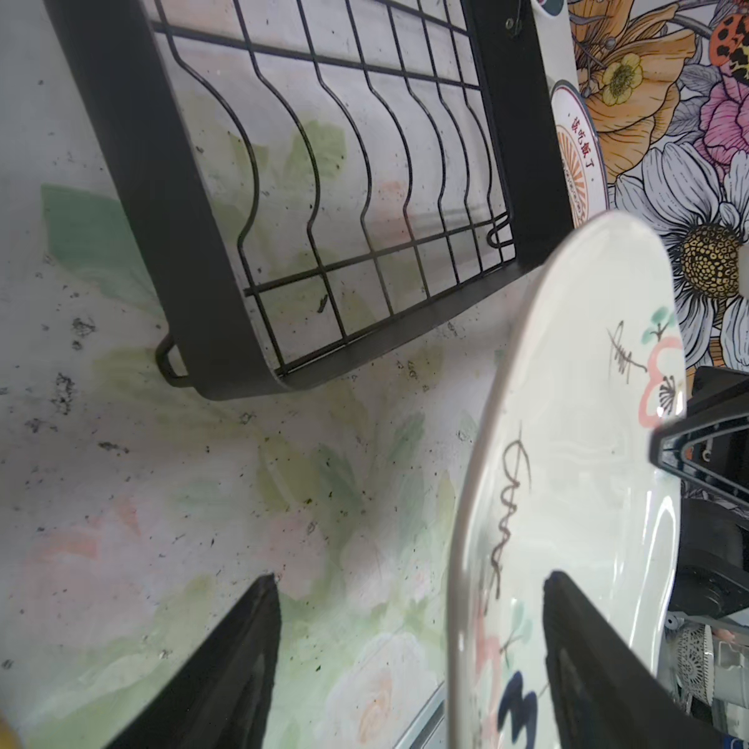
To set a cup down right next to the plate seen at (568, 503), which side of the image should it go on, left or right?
right

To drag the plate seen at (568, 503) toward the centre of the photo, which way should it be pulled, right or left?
left

